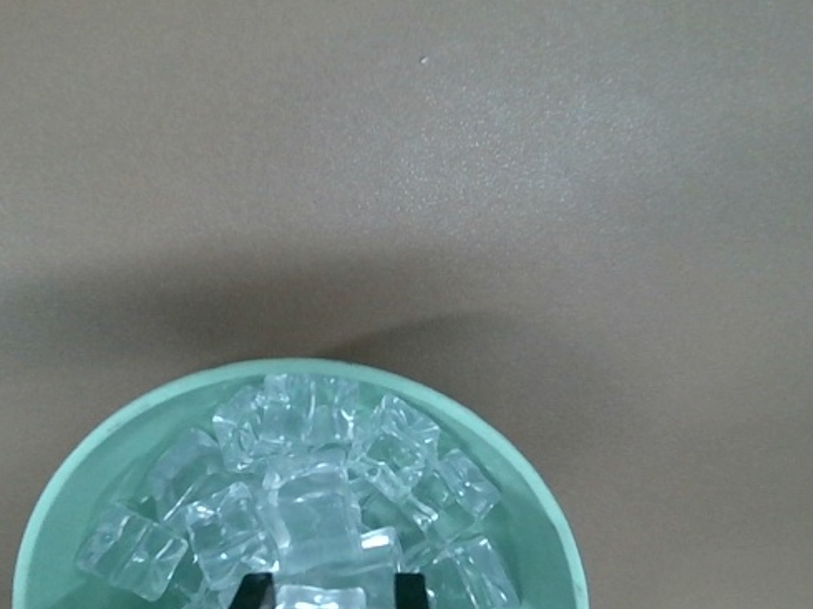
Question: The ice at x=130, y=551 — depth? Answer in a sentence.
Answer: The image puts the ice at x=130, y=551 at a depth of 6.6 inches.

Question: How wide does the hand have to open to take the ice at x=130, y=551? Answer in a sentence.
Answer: A gripper closing on the ice at x=130, y=551 needs an opening of about 0.9 inches.

